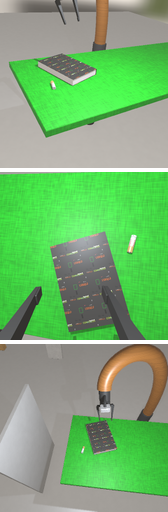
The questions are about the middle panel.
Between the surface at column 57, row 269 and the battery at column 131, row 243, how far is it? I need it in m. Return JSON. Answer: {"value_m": 0.219}
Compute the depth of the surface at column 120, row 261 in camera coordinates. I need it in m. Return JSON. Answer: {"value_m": 0.350}
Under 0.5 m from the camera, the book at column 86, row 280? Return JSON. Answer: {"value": true}
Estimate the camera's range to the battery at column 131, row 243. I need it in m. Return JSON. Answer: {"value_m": 0.340}
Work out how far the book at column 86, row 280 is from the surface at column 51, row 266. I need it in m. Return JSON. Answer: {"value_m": 0.120}
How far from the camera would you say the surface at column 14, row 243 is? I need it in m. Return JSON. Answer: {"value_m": 0.376}
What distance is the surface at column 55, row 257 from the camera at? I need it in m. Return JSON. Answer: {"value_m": 0.332}
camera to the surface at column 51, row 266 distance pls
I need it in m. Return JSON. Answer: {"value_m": 0.361}
